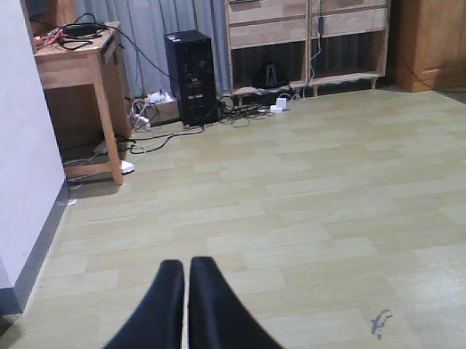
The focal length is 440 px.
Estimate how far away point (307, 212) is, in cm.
191.1
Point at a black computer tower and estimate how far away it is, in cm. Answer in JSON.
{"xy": [188, 48], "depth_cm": 291.3}
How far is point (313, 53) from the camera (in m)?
3.31
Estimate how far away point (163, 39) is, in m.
3.58
